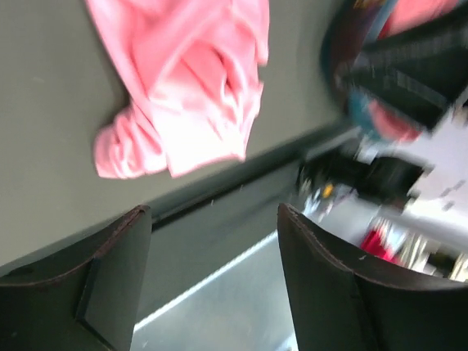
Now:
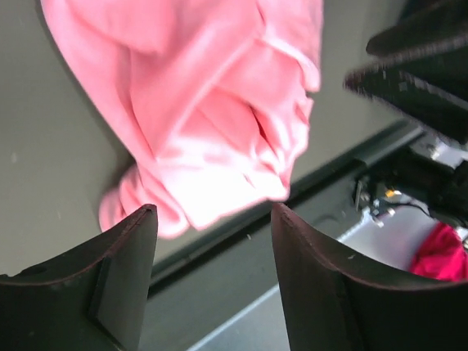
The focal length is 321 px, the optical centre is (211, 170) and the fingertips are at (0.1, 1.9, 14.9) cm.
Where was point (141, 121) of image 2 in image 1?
[139, 65]
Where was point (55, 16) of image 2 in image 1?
out of view
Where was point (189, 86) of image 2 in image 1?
[177, 38]
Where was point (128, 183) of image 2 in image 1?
[122, 118]
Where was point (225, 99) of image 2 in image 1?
[202, 49]
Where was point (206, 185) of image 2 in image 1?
[184, 129]
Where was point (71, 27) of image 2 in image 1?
out of view
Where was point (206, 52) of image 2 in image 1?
[190, 15]
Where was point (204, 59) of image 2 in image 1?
[188, 19]
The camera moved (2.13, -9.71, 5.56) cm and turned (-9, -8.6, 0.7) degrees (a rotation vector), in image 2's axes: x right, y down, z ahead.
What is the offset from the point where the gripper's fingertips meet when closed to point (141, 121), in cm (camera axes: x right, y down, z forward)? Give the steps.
Match in image 1: (139, 65)
Lens distortion: small
Corrected for the turn = (139, 65) rotated by (9, 8.6, -0.7) degrees = (184, 9)
Disparity in y = 9 − 121 = -112 px
Pixels from centre = 9 − 170 = -161 px
Depth = (focal length × move down − pixels from centre × move ahead) / disparity = (321 × (-9.71) − (-161) × 5.56) / (-112) = (-3116.91 − (-895.16)) / (-112) = -2221.75 / (-112) = 19.8 cm
Right of the camera = (x − centre x) × depth / focal length = (141 − 211) × 19.8 / 321 = -4.3 cm
Down from the camera = (y − centre y) × depth / focal length = (121 − 170) × 19.8 / 321 = -3.0 cm
From the fingertips = (right, down, depth) − fingertips = (-4.3, -3.0, 19.8) − (0.1, 1.9, 14.9) = (-4.4, -4.9, 4.9) cm
Between the fingers? no
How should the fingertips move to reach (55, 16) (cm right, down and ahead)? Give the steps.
Match in image 1: out of view, so can't triangulate
Estimated depth ≈ 15.7 cm
Right of the camera = (x − centre x) × depth / focal length = (55 − 211) × 15.7 / 321 = -7.6 cm
Down from the camera = (y − centre y) × depth / focal length = (16 − 170) × 15.7 / 321 = -7.5 cm
From the fingertips = (right, down, depth) − fingertips = (-7.6, -7.5, 15.7) − (0.1, 1.9, 14.9) = (-7.7, -9.4, 0.8) cm
Between the fingers? no
